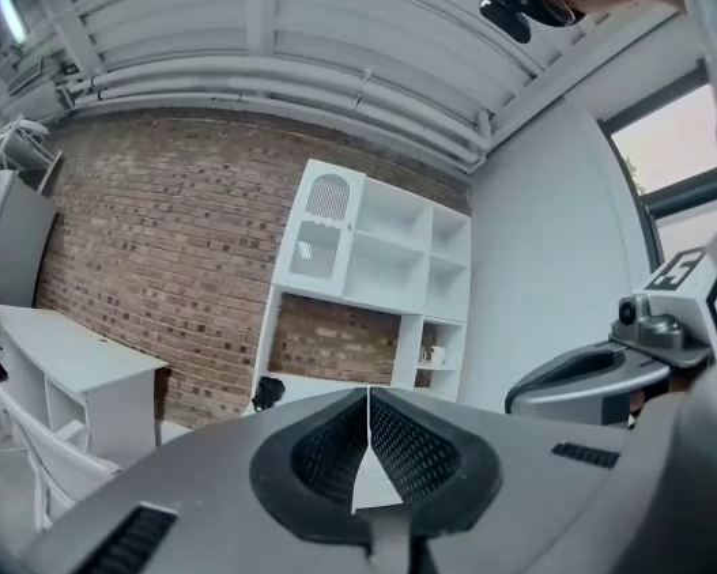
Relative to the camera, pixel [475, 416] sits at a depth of 0.066 m.
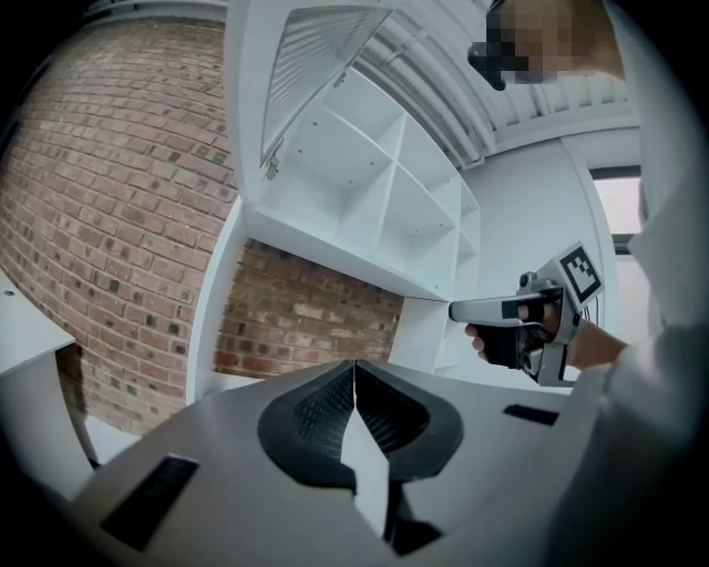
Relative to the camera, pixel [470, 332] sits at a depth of 0.187 m.
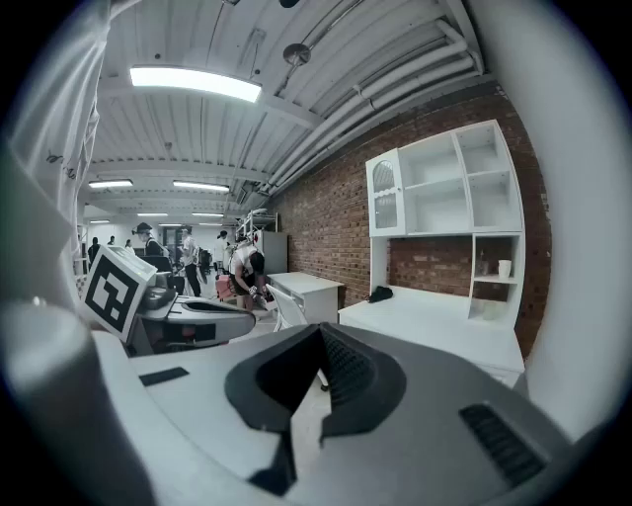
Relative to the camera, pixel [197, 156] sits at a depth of 2.016 m.
